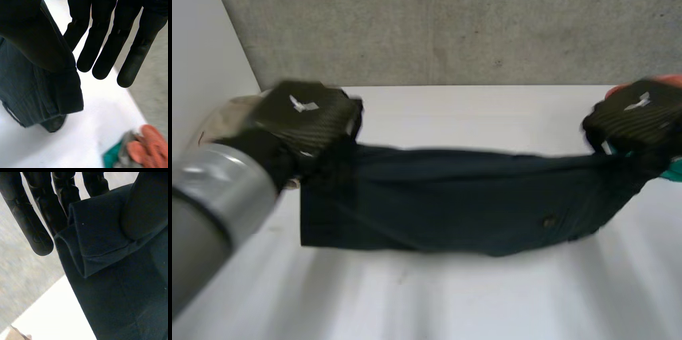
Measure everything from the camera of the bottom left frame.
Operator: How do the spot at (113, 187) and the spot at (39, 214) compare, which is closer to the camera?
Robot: the spot at (39, 214)
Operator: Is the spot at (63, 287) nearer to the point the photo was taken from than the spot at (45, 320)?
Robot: no
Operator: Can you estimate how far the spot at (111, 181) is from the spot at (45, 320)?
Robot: 73 centimetres
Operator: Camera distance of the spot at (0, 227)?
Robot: 68 centimetres
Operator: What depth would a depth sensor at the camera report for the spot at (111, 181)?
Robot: 87 centimetres
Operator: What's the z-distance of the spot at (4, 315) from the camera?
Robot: 73 centimetres
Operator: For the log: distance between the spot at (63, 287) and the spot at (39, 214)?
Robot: 33 centimetres
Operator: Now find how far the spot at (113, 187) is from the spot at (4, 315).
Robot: 81 centimetres
